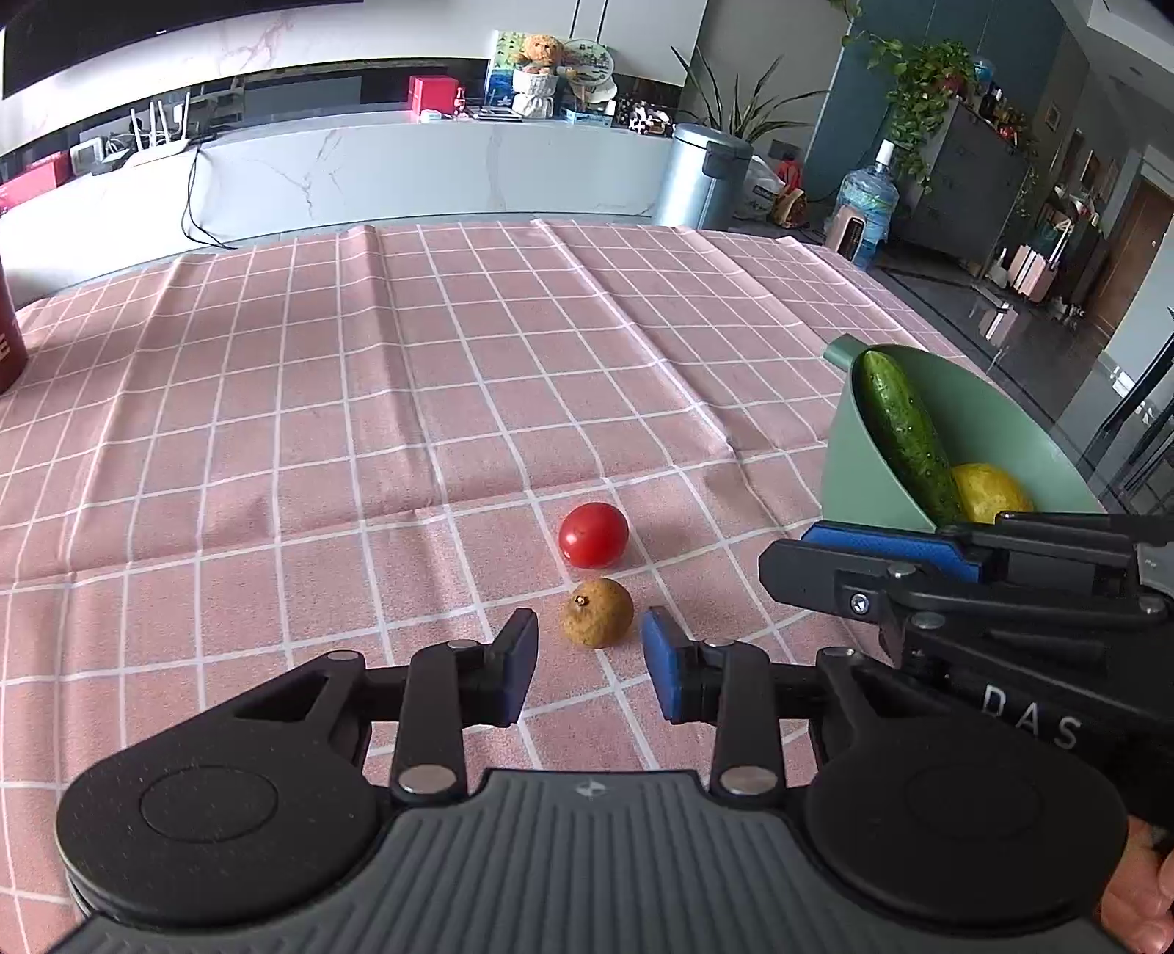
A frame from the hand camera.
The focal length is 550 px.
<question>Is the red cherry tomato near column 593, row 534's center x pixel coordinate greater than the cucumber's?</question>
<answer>no</answer>
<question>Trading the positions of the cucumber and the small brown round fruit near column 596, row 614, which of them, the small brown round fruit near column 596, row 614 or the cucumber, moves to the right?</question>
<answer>the small brown round fruit</answer>
